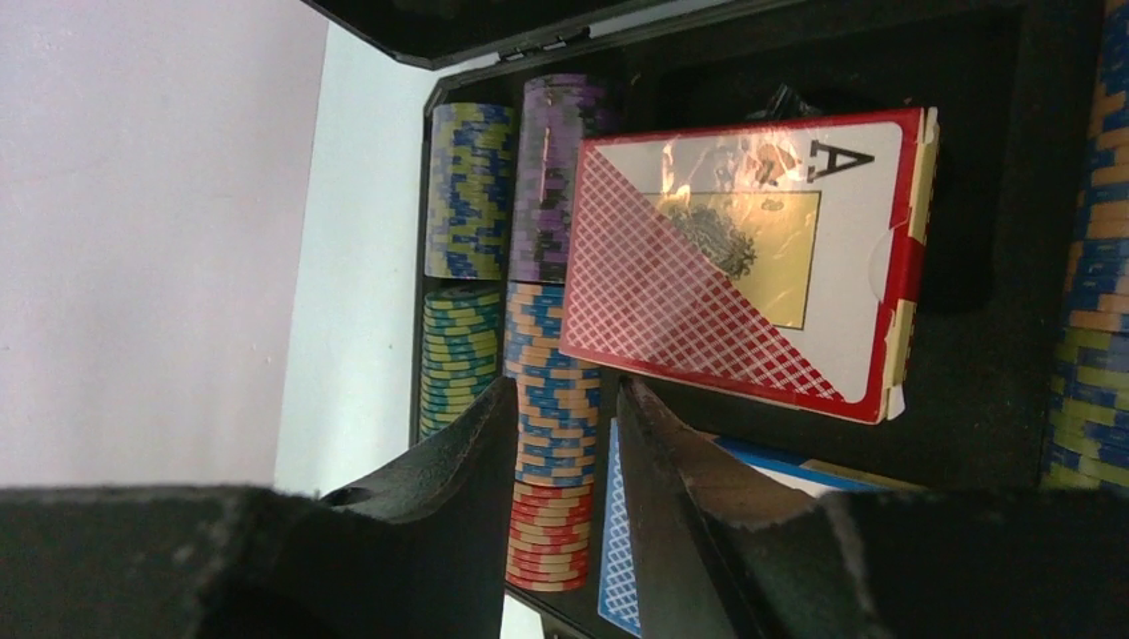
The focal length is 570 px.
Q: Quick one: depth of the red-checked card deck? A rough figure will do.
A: 137 millimetres
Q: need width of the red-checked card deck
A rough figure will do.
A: 64 millimetres
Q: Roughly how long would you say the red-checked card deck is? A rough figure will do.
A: 91 millimetres
